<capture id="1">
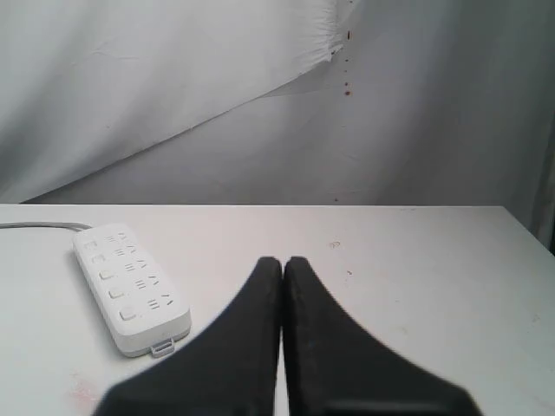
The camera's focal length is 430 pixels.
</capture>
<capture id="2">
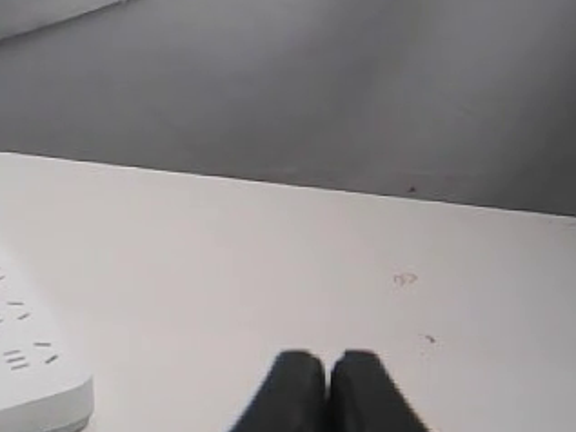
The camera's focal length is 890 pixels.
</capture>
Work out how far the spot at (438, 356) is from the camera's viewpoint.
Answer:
Roughly 20.4 inches
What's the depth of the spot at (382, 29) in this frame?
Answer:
Roughly 37.0 inches
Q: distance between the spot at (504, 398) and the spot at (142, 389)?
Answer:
Roughly 7.6 inches
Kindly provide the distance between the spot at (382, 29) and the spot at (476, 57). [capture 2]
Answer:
Roughly 4.2 inches
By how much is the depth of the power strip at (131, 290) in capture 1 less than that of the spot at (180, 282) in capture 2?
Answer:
4.4 inches
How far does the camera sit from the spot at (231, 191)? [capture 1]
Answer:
Roughly 40.1 inches
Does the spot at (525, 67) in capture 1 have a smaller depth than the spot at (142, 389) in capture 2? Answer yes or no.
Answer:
No
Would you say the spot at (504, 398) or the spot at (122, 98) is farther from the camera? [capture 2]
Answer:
The spot at (122, 98)
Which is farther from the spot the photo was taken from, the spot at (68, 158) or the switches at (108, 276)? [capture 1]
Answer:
The spot at (68, 158)
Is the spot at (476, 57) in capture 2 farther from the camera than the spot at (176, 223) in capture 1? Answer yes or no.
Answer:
Yes
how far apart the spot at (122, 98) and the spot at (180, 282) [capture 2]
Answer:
Roughly 18.5 inches
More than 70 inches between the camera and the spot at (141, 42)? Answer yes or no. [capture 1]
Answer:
No
